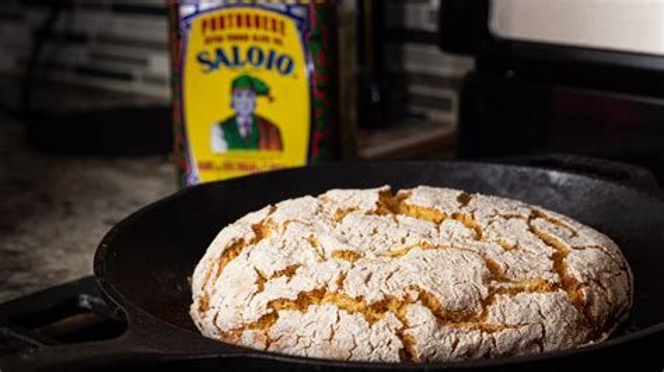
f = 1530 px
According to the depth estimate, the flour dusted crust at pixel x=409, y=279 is 76 cm from the camera.
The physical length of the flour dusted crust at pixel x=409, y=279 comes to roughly 22 cm.
